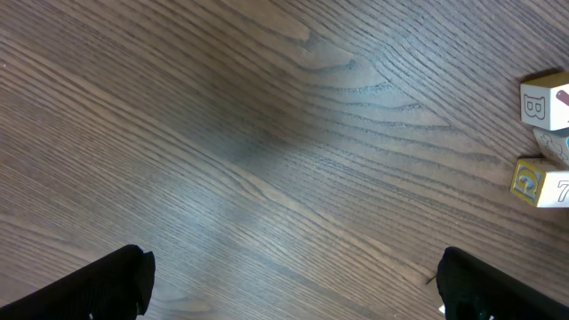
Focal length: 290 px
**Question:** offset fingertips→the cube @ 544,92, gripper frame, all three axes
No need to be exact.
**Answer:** 176mm to the right, 28mm up, 124mm forward

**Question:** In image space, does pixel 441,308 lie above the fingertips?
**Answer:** no

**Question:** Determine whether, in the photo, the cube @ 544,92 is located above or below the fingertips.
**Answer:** above

